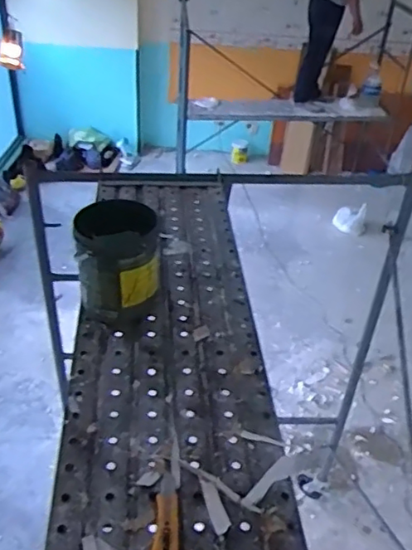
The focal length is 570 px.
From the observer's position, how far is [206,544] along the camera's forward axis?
81.8cm

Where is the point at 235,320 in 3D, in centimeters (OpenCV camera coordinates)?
(6.2, 9.7, 121.3)

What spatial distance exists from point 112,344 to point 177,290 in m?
0.225

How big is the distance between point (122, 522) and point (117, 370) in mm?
302

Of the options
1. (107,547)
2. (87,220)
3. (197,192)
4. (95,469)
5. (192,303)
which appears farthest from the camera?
(197,192)

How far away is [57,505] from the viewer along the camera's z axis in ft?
2.778

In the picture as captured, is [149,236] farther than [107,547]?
Yes

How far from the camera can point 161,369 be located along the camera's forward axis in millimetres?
1085

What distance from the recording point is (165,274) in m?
1.335

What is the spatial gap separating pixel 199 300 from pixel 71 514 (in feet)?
1.814

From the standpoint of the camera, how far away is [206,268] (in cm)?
136.1

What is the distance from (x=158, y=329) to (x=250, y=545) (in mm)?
474

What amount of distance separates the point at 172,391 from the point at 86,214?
386 millimetres

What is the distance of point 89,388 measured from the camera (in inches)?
40.64

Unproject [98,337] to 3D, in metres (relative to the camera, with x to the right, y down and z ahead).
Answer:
(-0.218, 0.126, 1.136)

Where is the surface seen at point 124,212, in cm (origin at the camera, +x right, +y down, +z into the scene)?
(-16.0, -12.2, 111.1)

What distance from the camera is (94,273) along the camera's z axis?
1.128 metres

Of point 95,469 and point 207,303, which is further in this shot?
point 207,303

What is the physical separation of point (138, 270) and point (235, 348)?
0.818 feet

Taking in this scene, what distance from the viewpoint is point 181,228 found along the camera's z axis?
149.8 cm

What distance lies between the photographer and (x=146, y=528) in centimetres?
83.0

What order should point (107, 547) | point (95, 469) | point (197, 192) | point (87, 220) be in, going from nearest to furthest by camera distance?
point (107, 547) < point (95, 469) < point (87, 220) < point (197, 192)

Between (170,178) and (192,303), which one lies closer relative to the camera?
(192,303)
